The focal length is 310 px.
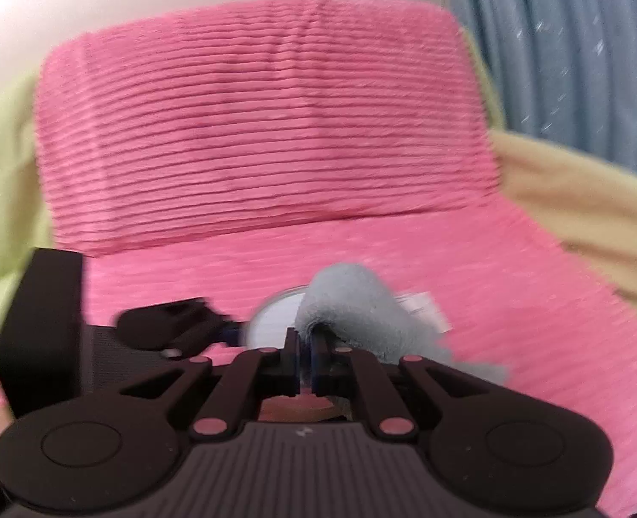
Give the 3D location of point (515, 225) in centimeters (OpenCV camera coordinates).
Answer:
(33.6, -5.7, 47.4)

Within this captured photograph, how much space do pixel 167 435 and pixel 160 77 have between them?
52.7 centimetres

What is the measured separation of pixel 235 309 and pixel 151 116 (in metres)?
0.338

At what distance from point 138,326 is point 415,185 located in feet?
1.583

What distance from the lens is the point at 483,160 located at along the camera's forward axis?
546 millimetres

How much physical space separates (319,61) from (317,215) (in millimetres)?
261

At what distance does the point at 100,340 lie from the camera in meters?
0.152

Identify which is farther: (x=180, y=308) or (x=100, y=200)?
(x=100, y=200)

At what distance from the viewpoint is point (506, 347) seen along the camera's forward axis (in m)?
0.251

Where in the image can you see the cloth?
(350, 305)

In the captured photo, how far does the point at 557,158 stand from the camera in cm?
38.4

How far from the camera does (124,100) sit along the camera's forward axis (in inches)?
15.85

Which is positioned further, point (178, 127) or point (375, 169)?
point (375, 169)

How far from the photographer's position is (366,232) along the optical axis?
0.478m

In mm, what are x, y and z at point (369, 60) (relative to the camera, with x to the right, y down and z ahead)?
(92, -344, 479)

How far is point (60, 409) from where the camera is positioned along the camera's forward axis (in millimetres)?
48

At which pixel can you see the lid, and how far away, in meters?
(273, 322), 0.191 meters

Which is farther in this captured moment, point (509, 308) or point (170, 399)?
point (509, 308)

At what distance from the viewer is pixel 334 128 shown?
0.487 metres
